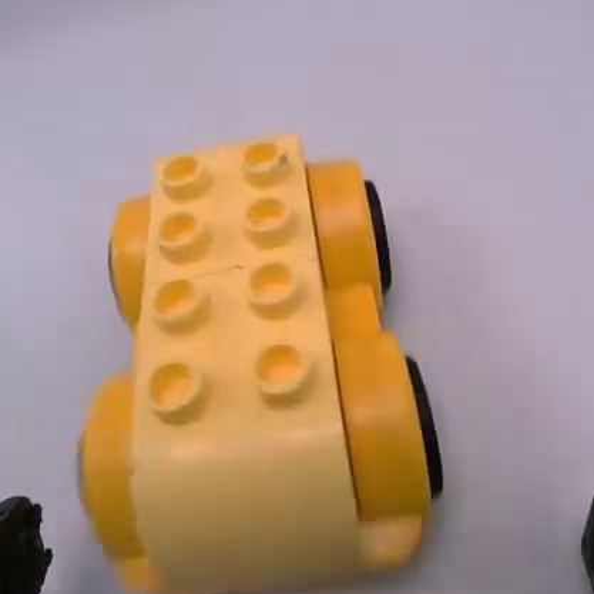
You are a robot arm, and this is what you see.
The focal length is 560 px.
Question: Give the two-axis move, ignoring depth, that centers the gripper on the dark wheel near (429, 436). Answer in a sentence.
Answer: The end effector points straight at the dark wheel near (429, 436) after shifting 0.019 m to the right and 0.017 m up.

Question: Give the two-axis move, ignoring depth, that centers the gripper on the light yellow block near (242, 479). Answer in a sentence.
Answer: The end effector points straight at the light yellow block after shifting 0.010 m to the left and 0.019 m up.

